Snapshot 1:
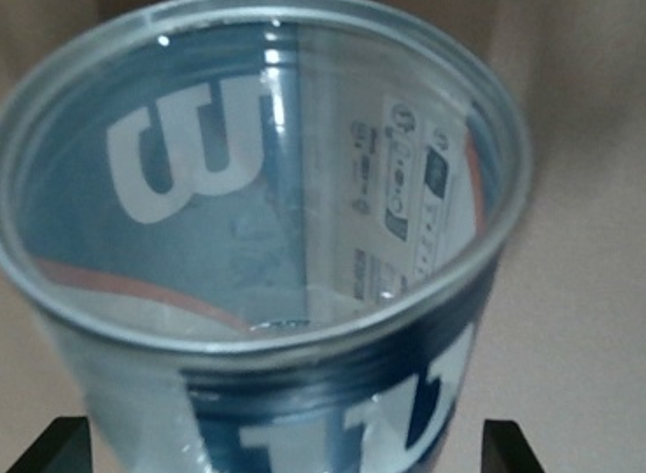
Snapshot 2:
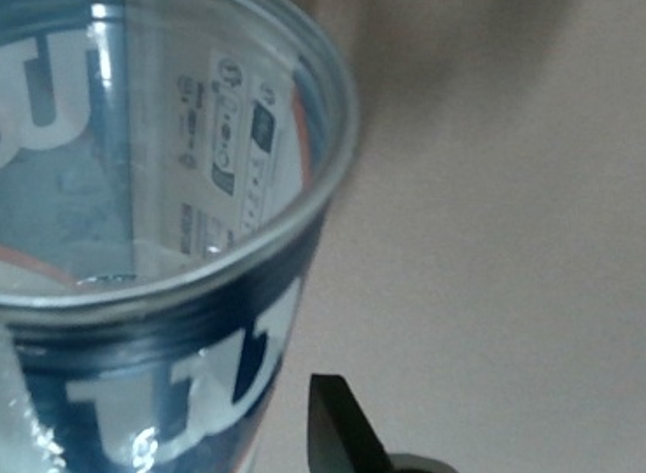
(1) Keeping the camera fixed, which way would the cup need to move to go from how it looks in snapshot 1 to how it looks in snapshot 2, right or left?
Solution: left
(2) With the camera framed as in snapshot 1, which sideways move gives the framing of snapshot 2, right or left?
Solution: right
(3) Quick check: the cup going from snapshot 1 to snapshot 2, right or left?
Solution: left
